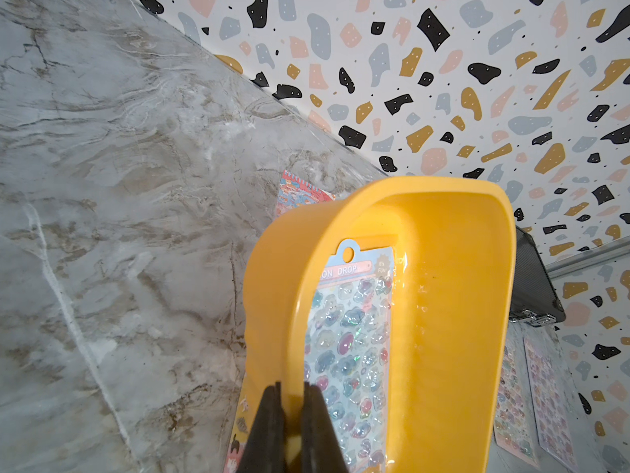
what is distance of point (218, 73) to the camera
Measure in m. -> It's roughly 0.413 m from the lens.
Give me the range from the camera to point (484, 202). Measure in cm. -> The depth is 14.9 cm.
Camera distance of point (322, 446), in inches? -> Roughly 2.5 in from the viewpoint.
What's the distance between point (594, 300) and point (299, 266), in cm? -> Just about 92.3 cm.
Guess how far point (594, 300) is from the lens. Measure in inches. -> 27.5 in from the camera.
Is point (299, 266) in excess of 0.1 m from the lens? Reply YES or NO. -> NO
